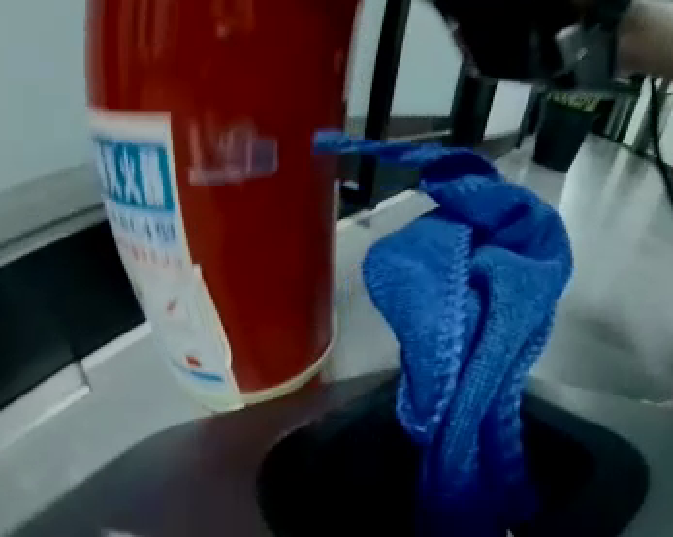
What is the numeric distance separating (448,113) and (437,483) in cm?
109.2

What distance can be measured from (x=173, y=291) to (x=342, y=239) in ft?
1.661

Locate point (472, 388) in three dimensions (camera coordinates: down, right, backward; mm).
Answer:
(37, 38, -78)

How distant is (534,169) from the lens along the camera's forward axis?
1169mm

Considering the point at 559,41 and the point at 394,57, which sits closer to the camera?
the point at 559,41

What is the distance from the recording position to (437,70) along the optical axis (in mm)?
725

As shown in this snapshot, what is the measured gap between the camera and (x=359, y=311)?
1.540 feet

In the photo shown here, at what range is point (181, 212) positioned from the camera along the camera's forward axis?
4.54 inches

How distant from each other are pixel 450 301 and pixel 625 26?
0.795ft

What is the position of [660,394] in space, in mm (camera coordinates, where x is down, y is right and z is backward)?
(230, 474, -261)

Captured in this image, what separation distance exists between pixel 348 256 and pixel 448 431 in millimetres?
510

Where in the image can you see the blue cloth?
[470, 297]

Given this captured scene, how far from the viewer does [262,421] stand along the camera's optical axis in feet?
0.259

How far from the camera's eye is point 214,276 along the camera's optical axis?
0.135 m

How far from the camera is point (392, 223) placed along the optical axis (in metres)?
0.689

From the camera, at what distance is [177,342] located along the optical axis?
0.527 ft

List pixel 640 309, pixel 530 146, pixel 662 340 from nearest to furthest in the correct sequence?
pixel 662 340, pixel 640 309, pixel 530 146

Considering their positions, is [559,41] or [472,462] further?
[559,41]
